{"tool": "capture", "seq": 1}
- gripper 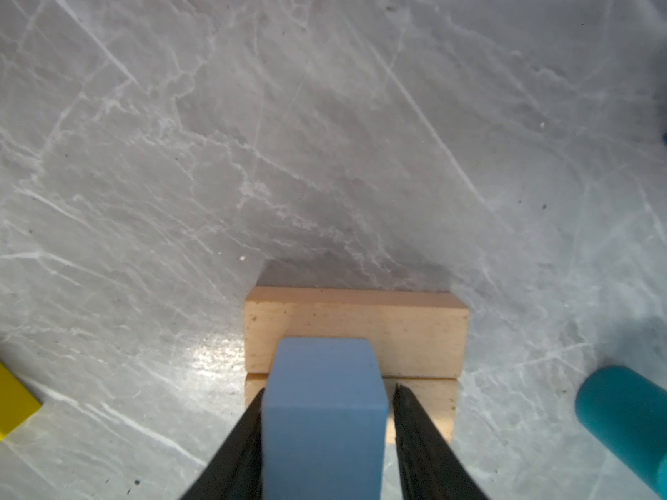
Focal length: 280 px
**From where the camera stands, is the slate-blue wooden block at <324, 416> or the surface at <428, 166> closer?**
slate-blue wooden block at <324, 416>

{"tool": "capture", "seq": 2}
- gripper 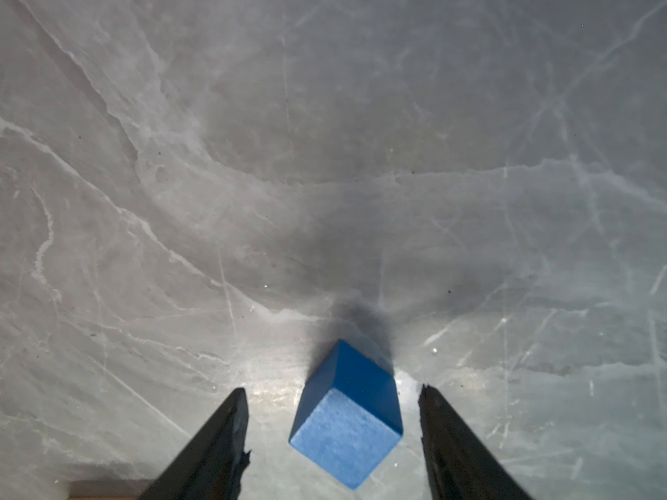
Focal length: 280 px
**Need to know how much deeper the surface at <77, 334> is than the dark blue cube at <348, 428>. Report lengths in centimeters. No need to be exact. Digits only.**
4

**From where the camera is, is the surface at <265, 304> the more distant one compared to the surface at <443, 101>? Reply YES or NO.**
YES.

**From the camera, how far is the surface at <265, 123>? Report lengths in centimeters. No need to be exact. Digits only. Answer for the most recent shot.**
11

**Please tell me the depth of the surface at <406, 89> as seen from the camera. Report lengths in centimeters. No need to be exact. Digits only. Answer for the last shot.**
10

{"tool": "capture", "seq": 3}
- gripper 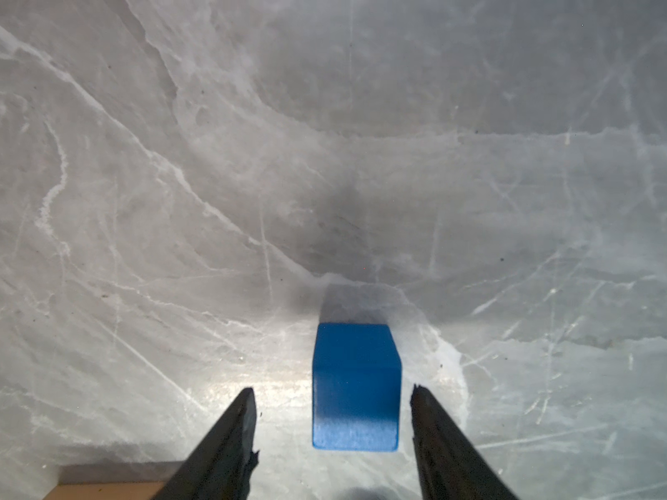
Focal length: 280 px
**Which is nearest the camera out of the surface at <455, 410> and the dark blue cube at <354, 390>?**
dark blue cube at <354, 390>

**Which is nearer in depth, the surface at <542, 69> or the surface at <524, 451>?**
surface at <542, 69>

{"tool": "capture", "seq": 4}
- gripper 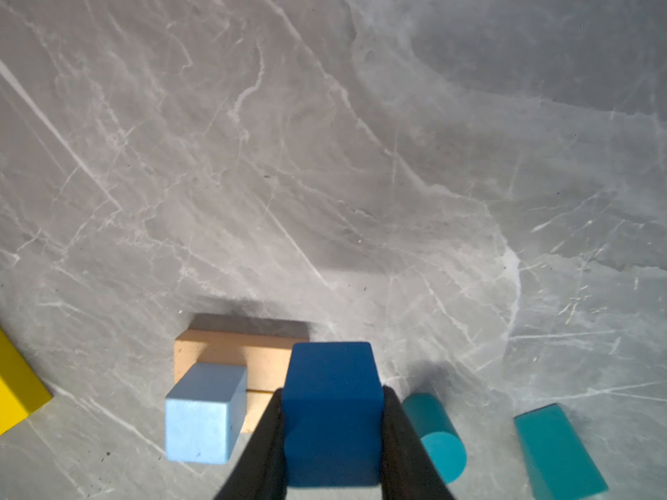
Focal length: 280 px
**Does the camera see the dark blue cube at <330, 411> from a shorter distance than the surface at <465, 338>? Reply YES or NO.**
YES.

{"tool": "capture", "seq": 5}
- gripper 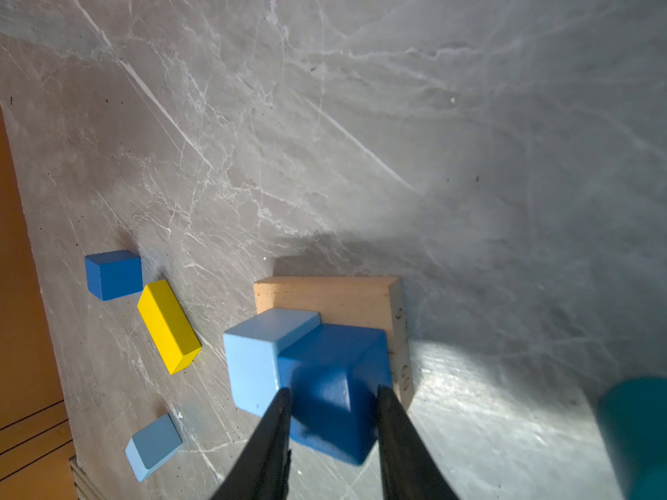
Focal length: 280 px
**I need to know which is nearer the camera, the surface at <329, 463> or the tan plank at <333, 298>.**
tan plank at <333, 298>

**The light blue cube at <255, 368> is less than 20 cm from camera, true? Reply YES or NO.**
YES.

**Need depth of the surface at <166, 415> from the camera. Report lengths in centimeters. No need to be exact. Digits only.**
26

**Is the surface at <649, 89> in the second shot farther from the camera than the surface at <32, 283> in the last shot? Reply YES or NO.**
NO.

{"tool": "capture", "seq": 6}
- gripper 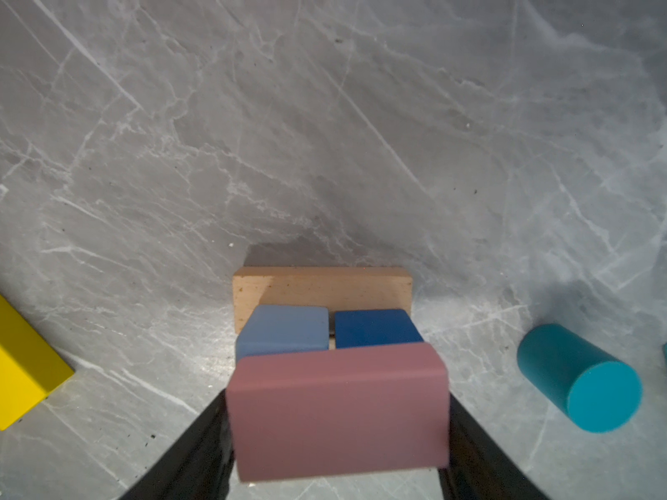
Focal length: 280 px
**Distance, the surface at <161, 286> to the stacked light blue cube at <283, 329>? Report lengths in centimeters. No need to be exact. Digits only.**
7

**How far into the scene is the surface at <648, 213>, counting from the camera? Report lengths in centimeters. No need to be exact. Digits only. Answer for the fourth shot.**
16

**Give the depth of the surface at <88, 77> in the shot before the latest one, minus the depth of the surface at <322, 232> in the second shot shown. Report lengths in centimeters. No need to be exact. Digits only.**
13

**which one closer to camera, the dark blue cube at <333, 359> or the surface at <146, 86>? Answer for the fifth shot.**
dark blue cube at <333, 359>

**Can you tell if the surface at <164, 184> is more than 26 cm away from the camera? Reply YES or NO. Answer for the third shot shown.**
NO.

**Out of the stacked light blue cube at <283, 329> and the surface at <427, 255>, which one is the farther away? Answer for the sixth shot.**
surface at <427, 255>

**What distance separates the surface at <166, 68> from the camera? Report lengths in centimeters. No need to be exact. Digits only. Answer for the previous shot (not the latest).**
18

